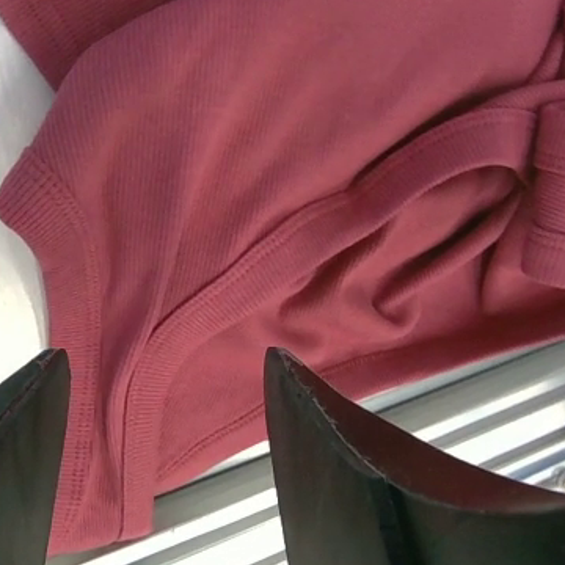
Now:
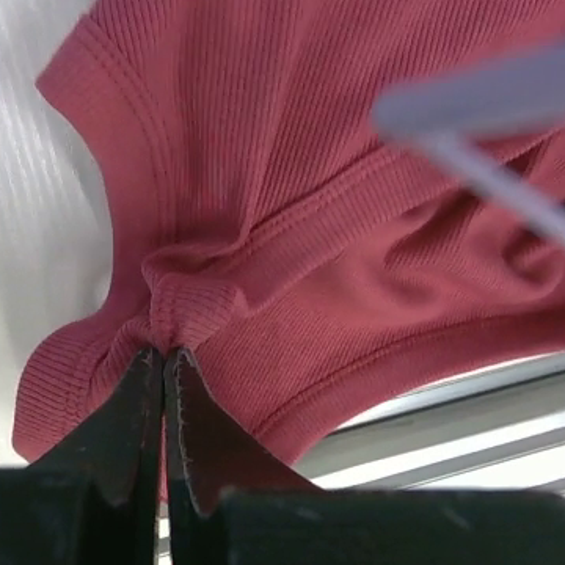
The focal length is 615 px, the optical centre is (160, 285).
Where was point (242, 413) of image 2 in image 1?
[170, 453]
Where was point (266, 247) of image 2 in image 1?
[181, 314]
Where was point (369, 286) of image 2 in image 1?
[268, 337]
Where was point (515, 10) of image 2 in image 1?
[361, 122]
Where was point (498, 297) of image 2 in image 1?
[373, 337]
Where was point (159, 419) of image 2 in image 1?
on the gripper
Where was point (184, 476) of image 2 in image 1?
on the gripper
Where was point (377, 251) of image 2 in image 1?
[273, 308]
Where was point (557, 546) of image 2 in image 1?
on the gripper
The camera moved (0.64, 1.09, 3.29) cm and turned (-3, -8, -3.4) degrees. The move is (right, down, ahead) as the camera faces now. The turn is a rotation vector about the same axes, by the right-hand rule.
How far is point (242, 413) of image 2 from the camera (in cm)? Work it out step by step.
Same point in image 1: (170, 453)
Lens distortion: small
With the camera's turn undone = (170, 453) rotated by (3, 8, 3.4) degrees = (247, 423)
Disparity in y = 423 - 413 = 10 px
Pixels from centre = 423 - 285 = 138 px
Depth = (focal length · move down - pixels from centre · move ahead) / disparity = (615 · 1.09 - 138 · 3.29) / 10 = (670.35 - 454.02) / 10 = 216.33 / 10 = 21.6 cm
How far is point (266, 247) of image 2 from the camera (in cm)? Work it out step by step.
Same point in image 1: (181, 314)
Lens distortion: small
With the camera's turn undone = (181, 314) rotated by (3, 8, 3.4) degrees = (267, 286)
Disparity in y = 286 - 247 = 39 px
Pixels from centre = 286 - 285 = 1 px
Depth = (focal length · move down - pixels from centre · move ahead) / disparity = (615 · 1.09 - 1 · 3.29) / 39 = (670.35 - 3.29) / 39 = 667.06 / 39 = 17.1 cm
